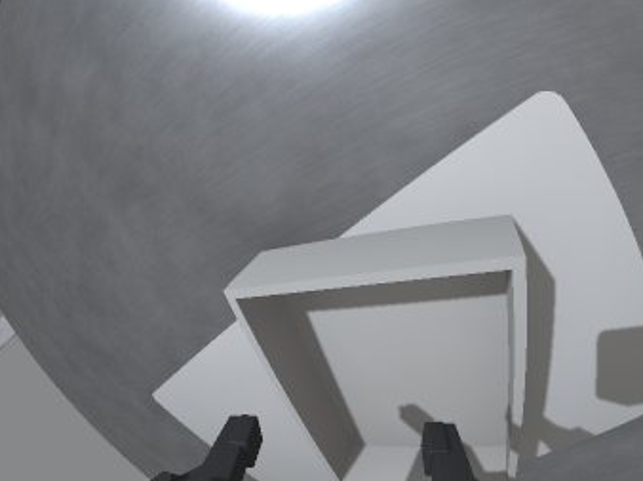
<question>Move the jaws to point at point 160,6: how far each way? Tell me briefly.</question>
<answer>Just 104 millimetres to the left and 192 millimetres up.</answer>
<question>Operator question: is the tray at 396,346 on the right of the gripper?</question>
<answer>Yes.</answer>
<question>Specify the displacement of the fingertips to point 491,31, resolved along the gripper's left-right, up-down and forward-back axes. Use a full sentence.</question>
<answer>You'd move 60 millimetres to the right, 153 millimetres up and 49 millimetres forward.</answer>
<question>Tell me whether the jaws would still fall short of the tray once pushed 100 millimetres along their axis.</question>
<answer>No.</answer>
